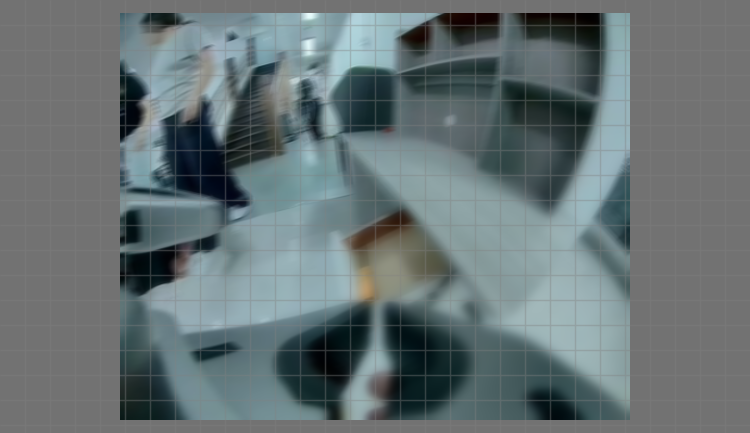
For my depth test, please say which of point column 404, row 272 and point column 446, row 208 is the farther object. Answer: Point column 404, row 272.
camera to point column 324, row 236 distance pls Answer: 114.9 centimeters.
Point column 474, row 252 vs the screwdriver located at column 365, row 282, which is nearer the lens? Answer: Point column 474, row 252.
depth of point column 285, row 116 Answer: 282.2 centimeters.
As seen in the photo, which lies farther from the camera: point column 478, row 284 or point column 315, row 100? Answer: Point column 315, row 100.
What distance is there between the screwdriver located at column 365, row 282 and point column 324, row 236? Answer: 91.7 centimeters.
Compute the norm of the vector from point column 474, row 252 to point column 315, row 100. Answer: 351.7 centimeters.
